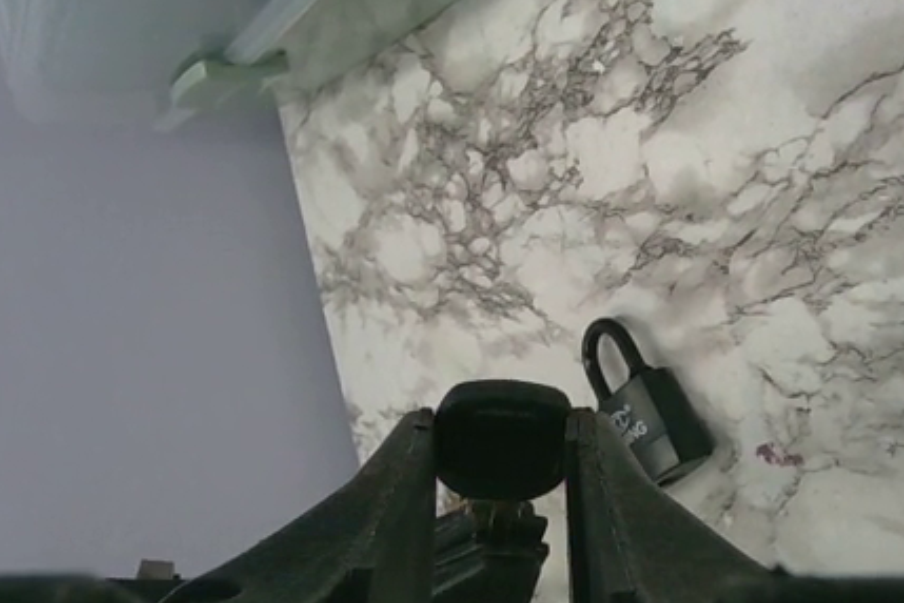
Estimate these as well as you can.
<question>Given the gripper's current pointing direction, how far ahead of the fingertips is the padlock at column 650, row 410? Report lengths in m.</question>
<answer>0.135 m</answer>
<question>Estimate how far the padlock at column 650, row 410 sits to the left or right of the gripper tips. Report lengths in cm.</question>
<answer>5.3 cm right</answer>
